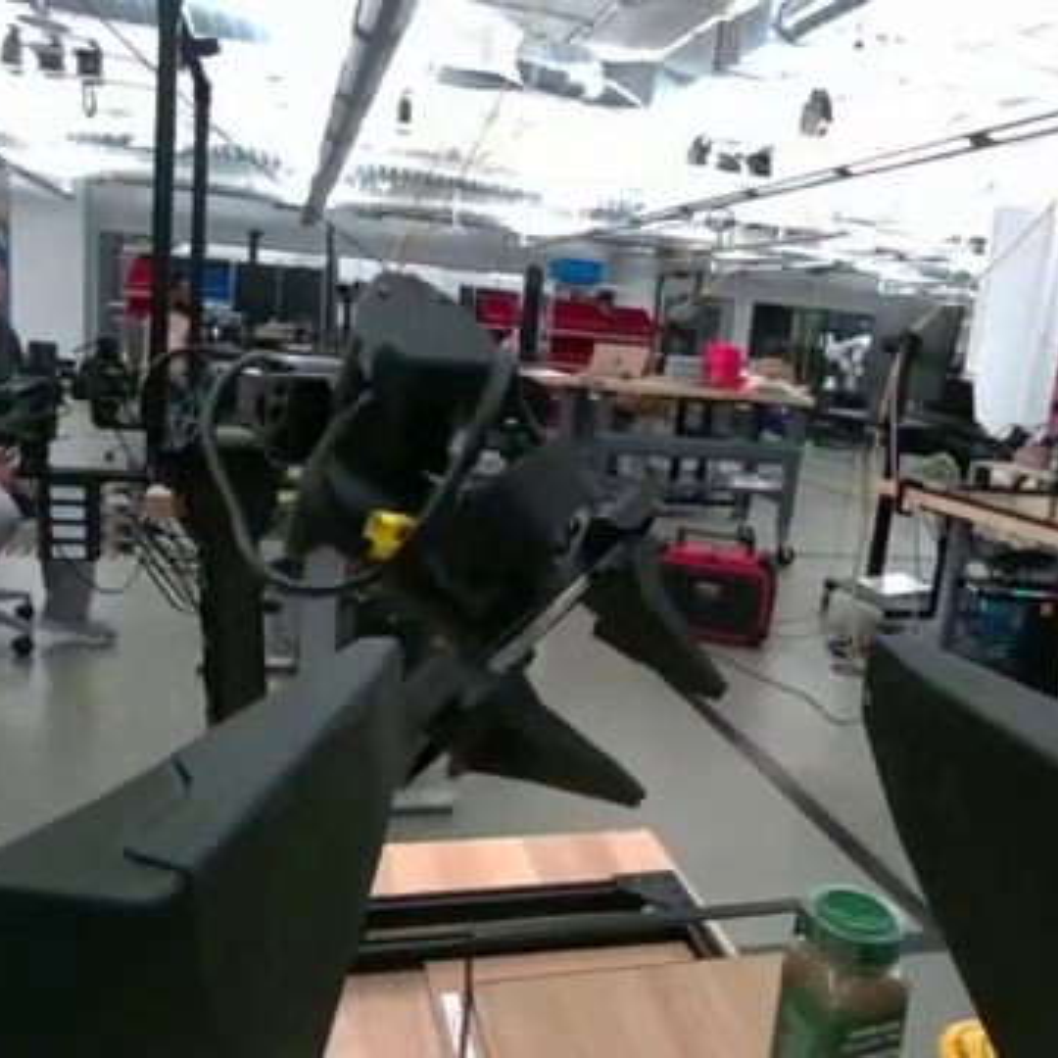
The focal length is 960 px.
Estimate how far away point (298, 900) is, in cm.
7.4
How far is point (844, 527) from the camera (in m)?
5.481
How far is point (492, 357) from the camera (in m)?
0.422
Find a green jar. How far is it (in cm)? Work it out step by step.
Pixel: (844, 985)
Endpoints: (783, 972), (897, 972)
Apparent size = 897 - 783 = 114 px
True size ≈ 5.0 cm
Distance from the camera = focal length · true size / apparent size = 960 · 5.0 / 114 = 42.1 cm
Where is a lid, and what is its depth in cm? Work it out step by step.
Pixel: (850, 924)
Endpoints: (803, 927), (897, 927)
Apparent size = 897 - 803 = 94 px
True size ≈ 4.1 cm
Distance from the camera = focal length · true size / apparent size = 960 · 4.1 / 94 = 41.9 cm
